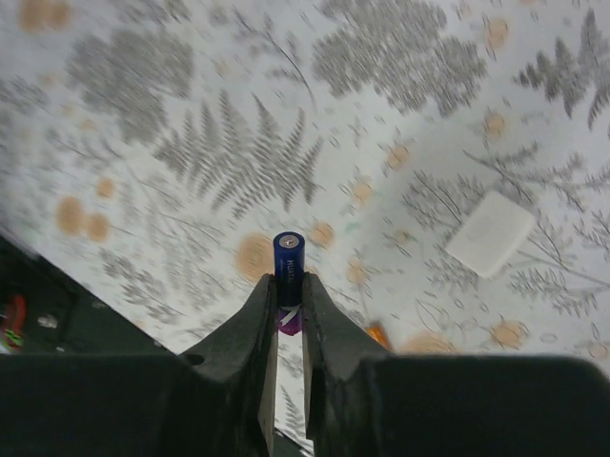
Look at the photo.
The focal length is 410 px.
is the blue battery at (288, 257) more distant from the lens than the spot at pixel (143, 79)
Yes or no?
No.
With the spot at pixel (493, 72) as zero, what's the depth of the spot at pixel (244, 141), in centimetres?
~6.5 centimeters.
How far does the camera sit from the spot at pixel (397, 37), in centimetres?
~28.6 centimeters.
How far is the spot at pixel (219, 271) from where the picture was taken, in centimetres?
~33.9 centimeters.
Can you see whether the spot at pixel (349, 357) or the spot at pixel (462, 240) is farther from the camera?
The spot at pixel (462, 240).
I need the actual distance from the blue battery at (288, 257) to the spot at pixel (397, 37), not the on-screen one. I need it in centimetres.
~22.1 centimeters.
